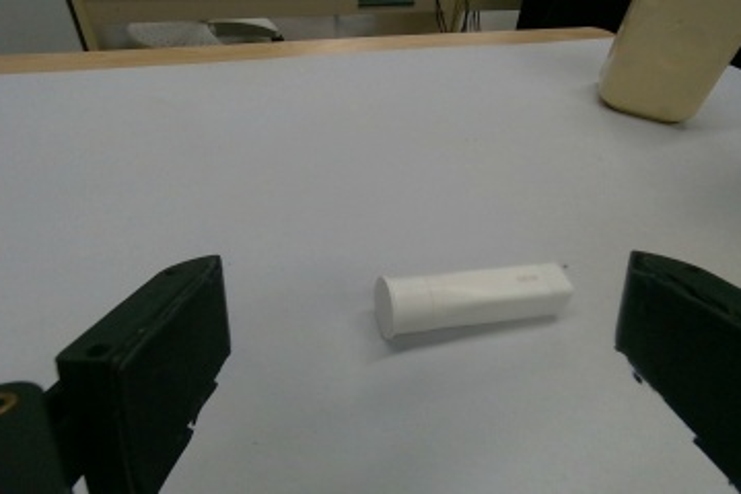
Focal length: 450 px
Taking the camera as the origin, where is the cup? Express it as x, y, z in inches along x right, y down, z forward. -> (9.5, -6.0, 13.8)
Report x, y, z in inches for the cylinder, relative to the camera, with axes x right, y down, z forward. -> (1.6, 0.9, 7.6)
